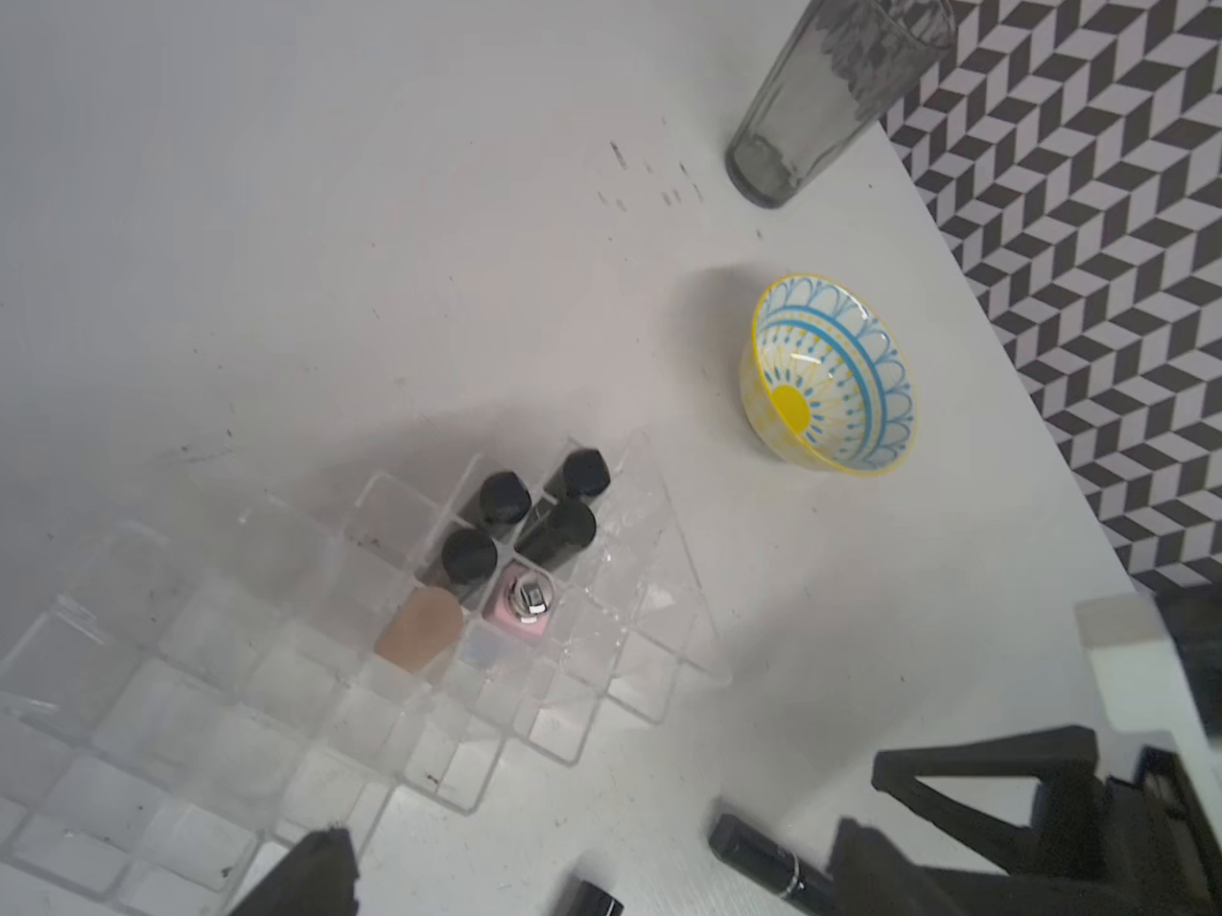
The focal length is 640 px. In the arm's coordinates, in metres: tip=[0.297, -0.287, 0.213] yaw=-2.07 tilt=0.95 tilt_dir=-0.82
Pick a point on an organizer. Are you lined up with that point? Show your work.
Organizer: pixel (194, 718)
Where the gripper would land if it went straight down: (367, 804)
Error right in the picture ~ -0.070 m
Error up in the picture ~ 0.029 m
Picture right, in the arm's axes = (cos(yaw), sin(yaw)) = (cos(-2.07), sin(-2.07)) = (-0.479, -0.878)
Picture up, in the arm's axes = (-sin(yaw), cos(yaw)) = (0.878, -0.479)
Move = error right * picture right + error up * picture up = -0.070 * (-0.479, -0.878) + 0.029 * (0.878, -0.479) = (0.059, 0.048) m
New position = tip + move = (0.297, -0.287) + (0.059, 0.048) = (0.356, -0.239) m
Length of the move = sqrt(0.059**2 + 0.048**2) = 0.076 m
Lined up (within 0.02 m)? 0.076 >= 0.02, so no
